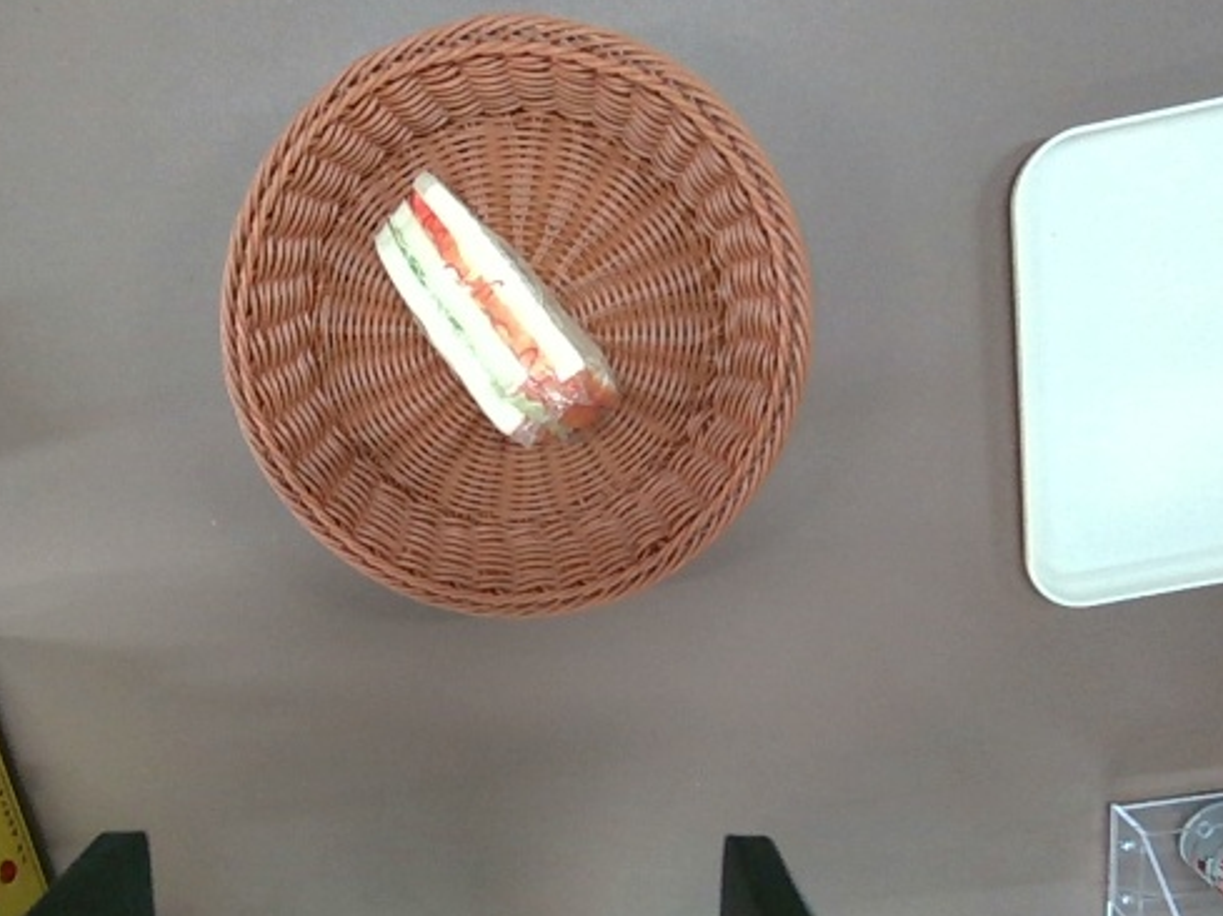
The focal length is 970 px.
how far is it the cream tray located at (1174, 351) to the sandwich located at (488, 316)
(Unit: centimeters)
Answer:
Around 38.5 cm.
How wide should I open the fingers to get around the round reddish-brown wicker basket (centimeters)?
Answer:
Just about 29.0 cm.
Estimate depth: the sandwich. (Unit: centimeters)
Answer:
It's about 43.5 cm away.
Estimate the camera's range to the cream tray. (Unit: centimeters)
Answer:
That's 52.9 cm.
